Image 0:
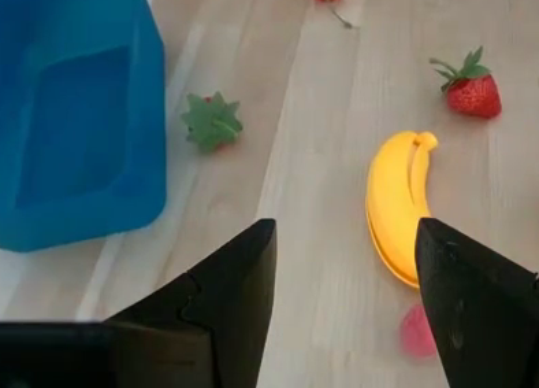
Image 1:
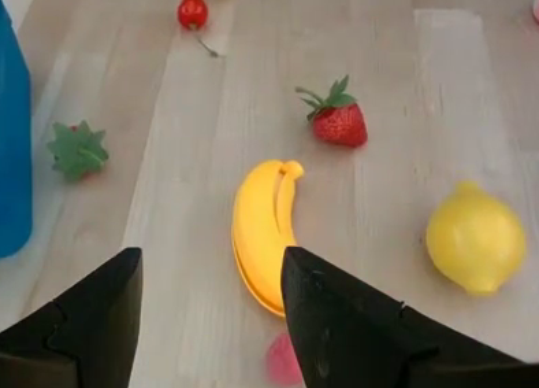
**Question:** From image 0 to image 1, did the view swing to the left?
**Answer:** no

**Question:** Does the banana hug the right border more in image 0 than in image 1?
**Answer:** yes

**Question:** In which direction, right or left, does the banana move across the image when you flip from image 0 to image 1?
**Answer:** left

